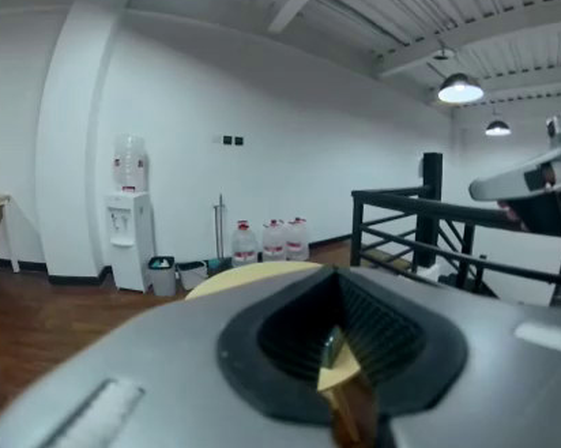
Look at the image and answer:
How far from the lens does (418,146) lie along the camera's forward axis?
2659 mm

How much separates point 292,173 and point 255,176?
0.377m

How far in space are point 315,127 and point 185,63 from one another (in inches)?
55.05

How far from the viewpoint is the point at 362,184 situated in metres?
2.392

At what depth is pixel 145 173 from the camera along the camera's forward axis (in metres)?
1.585

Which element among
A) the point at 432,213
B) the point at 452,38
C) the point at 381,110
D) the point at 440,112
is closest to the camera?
the point at 432,213

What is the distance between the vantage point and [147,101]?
4.692 ft

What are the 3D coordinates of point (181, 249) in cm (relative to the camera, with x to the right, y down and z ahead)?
(-88.0, 24.8, 187.1)

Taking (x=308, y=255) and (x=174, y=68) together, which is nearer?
(x=174, y=68)

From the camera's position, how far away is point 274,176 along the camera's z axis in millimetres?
1992

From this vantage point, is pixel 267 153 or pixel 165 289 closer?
pixel 165 289

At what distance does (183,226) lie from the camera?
1824 millimetres

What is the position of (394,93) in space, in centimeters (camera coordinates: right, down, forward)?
(157.9, -184.7, 222.9)

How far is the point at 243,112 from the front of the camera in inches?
67.88

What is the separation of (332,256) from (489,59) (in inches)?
140.96

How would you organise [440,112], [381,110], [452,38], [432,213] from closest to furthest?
1. [432,213]
2. [452,38]
3. [381,110]
4. [440,112]

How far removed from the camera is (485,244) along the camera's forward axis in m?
2.549

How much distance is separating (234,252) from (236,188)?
1.914 feet

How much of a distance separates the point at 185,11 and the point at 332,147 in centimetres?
204.5

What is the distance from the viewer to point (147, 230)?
1.591 metres

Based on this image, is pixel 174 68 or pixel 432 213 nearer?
pixel 432 213

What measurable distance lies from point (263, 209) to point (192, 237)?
0.694 meters

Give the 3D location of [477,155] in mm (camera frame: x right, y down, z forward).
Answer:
(3769, -1156, 2675)
